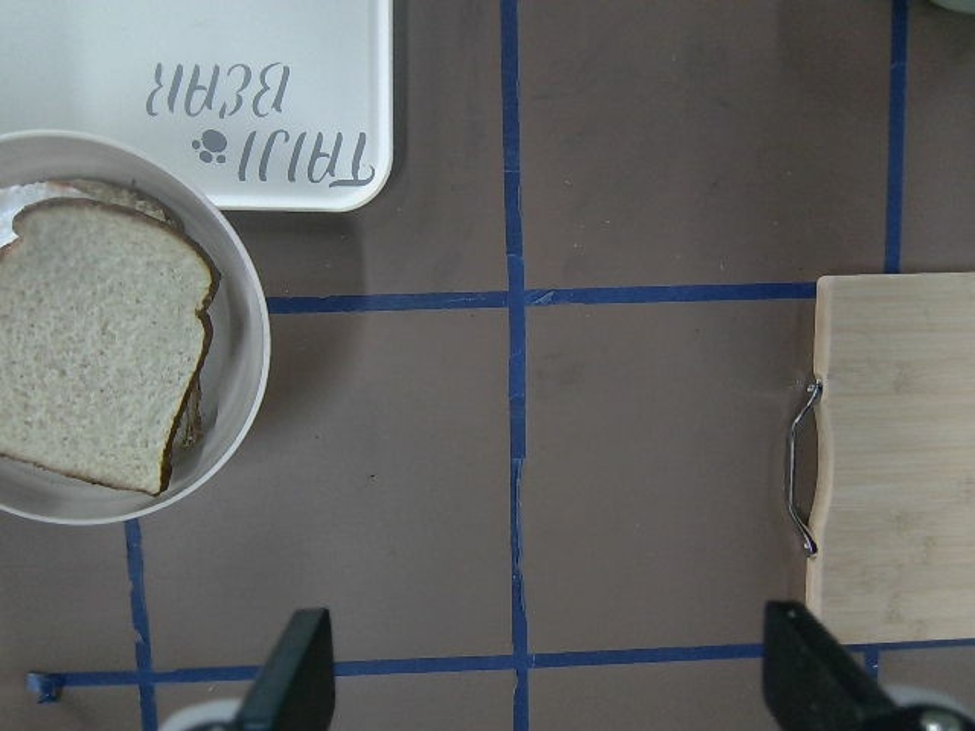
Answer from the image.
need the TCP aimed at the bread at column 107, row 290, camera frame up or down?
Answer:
up
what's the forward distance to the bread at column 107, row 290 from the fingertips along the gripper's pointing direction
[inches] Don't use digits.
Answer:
seven inches
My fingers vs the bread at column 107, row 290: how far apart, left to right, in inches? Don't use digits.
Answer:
left by eight inches
